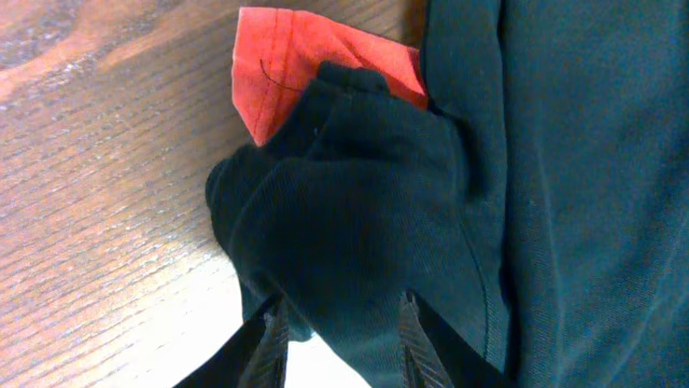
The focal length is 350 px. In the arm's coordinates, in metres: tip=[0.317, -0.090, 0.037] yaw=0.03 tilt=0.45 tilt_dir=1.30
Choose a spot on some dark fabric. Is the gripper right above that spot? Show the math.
Dark fabric: at (498, 201)
Going straight down, the gripper lands at: (338, 315)
Gap right in the image ~ 0.064 m
Gap up in the image ~ 0.032 m
Image right, in the arm's axes = (cos(yaw), sin(yaw)) = (cos(0.03), sin(0.03)) = (1.000, 0.030)
Image up, in the arm's axes = (-sin(yaw), cos(yaw)) = (-0.030, 1.000)
Move = gap right * image right + gap up * image up = 0.064 * (1.000, 0.030) + 0.032 * (-0.030, 1.000) = (0.063, 0.034) m
Goal = tip + move = (0.317, -0.090) + (0.063, 0.034) = (0.380, -0.056) m
Distance to move = sqrt(0.063**2 + 0.034**2) = 0.072 m
Lined up (within 0.02 m)? 0.072 >= 0.02, so no
